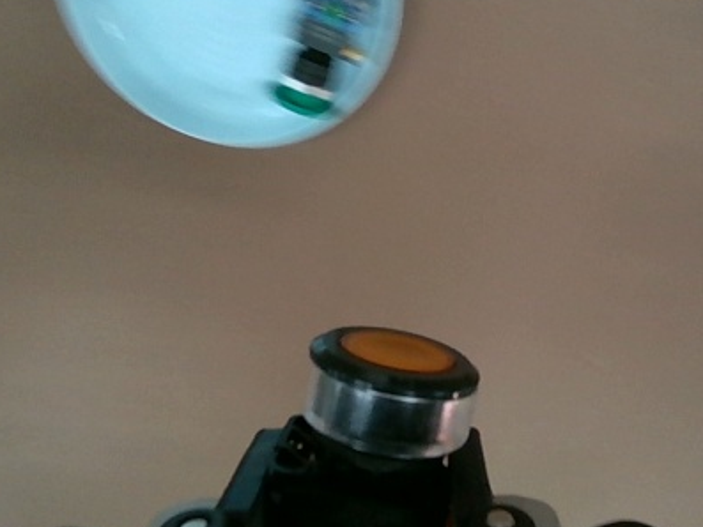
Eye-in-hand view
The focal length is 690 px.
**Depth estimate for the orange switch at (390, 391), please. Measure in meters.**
approximately 0.129 m

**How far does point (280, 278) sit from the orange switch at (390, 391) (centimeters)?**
approximately 36.9 cm

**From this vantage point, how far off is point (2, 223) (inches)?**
approximately 19.5 in

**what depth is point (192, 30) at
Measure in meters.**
approximately 0.399 m

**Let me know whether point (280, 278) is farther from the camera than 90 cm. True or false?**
false

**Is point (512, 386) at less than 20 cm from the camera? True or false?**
false

